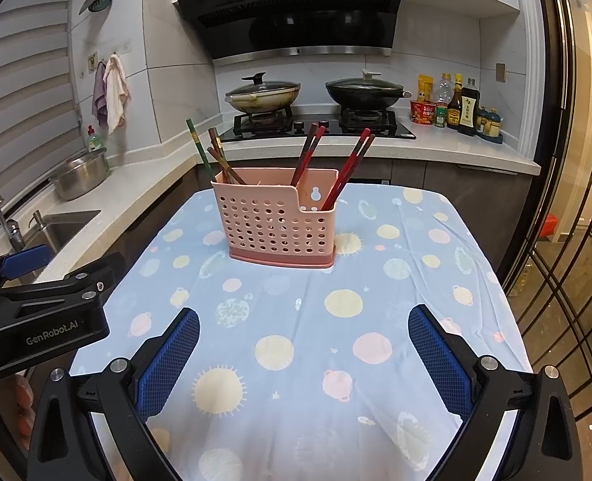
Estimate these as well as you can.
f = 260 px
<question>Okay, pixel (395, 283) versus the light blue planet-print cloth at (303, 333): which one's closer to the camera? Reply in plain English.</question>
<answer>That's the light blue planet-print cloth at (303, 333).</answer>
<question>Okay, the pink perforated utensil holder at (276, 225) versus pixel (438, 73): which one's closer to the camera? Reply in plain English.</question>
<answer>That's the pink perforated utensil holder at (276, 225).</answer>
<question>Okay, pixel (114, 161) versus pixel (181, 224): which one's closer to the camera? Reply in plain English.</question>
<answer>That's pixel (181, 224).</answer>
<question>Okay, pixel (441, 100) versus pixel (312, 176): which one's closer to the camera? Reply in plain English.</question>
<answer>That's pixel (312, 176).</answer>
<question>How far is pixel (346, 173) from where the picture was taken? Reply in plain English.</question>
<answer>Maybe 13.9 inches.</answer>
